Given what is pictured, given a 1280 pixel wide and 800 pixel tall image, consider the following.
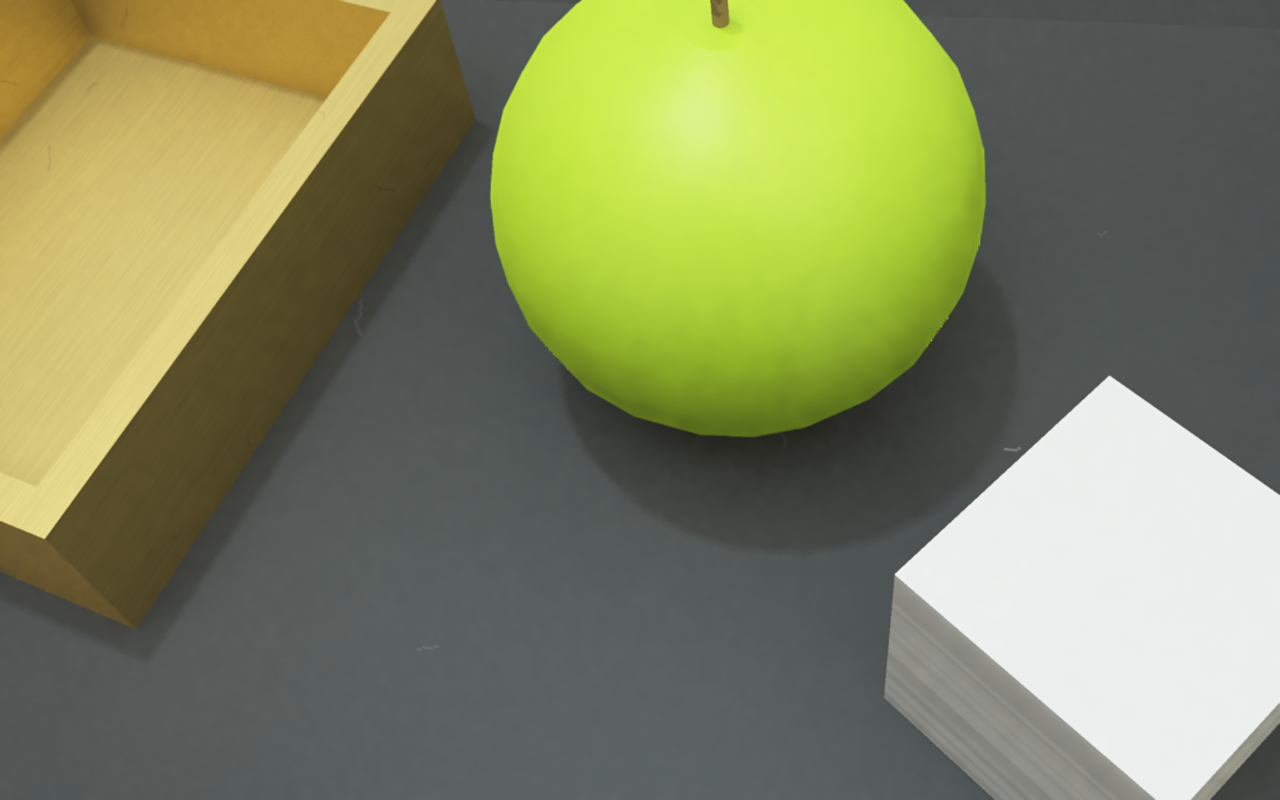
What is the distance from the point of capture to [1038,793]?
7.49 inches

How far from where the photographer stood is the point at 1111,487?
184mm

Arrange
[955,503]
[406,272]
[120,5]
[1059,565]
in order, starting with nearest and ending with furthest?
[1059,565], [955,503], [406,272], [120,5]

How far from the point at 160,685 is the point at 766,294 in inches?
4.79

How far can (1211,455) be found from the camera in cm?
18.5

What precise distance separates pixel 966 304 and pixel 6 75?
20.9cm

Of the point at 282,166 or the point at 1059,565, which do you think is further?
the point at 282,166

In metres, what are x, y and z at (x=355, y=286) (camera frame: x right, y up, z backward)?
(-0.055, 0.022, -0.271)

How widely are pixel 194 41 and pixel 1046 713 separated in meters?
0.231

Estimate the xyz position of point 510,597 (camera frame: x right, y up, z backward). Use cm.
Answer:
(-2.2, -3.3, -23.3)

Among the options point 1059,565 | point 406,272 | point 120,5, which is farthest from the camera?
point 120,5

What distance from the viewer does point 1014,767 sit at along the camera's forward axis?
0.627ft

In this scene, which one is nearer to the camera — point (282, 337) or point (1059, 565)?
point (1059, 565)

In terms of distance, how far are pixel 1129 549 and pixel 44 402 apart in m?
0.196

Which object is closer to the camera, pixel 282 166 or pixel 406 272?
pixel 282 166

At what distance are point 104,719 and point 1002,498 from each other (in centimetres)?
14.9

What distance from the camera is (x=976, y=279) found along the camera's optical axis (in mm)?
258

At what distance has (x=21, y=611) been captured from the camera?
0.243 metres

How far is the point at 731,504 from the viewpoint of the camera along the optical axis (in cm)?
23.8

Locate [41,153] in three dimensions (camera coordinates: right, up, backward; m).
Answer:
(-0.129, 0.053, -0.301)

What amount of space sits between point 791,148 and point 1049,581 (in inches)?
2.63

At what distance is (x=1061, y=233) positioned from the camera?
26.2 cm

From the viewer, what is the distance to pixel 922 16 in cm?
29.8
